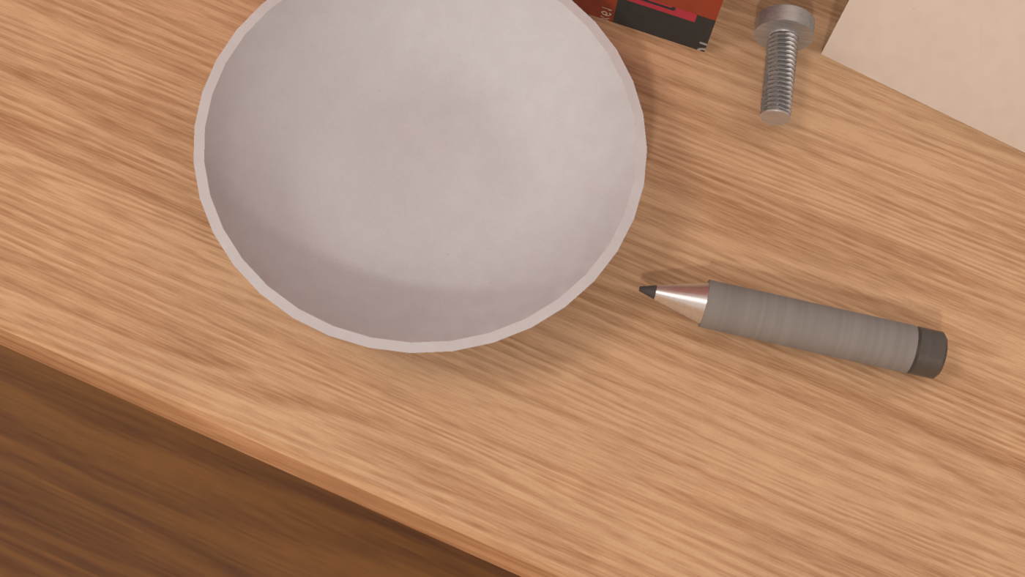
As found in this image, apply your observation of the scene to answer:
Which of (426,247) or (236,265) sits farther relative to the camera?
(426,247)

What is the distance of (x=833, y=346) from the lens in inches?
15.59

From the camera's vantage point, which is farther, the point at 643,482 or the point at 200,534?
the point at 200,534

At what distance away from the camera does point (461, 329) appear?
1.253 ft

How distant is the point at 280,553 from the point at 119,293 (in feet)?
2.180

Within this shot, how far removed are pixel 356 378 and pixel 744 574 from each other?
12.6 cm

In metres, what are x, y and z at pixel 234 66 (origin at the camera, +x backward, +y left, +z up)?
(-0.398, 0.082, 0.066)

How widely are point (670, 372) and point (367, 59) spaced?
13.7cm

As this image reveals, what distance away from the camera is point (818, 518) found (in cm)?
38.9

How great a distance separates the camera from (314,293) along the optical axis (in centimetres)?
38.7

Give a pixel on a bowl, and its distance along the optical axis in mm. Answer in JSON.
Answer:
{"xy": [419, 164], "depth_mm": 418}

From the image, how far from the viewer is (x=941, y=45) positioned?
41.1 cm

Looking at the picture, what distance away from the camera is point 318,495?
3.441 ft

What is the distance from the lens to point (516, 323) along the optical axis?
0.371 m

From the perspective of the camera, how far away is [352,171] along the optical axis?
16.35 inches

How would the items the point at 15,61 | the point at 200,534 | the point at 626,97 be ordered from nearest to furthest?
the point at 626,97 < the point at 15,61 < the point at 200,534

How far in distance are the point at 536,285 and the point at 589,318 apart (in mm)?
24

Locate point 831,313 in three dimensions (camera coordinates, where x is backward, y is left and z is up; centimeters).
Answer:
(-39.7, -9.4, -0.7)
